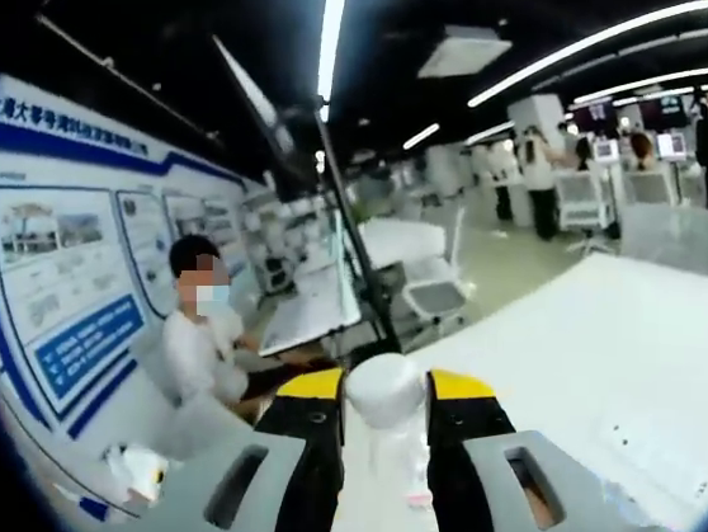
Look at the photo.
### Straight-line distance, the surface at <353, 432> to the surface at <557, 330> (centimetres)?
roughly 50 centimeters

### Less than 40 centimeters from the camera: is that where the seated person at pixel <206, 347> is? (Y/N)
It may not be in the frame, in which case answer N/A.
N

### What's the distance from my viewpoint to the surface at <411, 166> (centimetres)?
roughly 425 centimeters

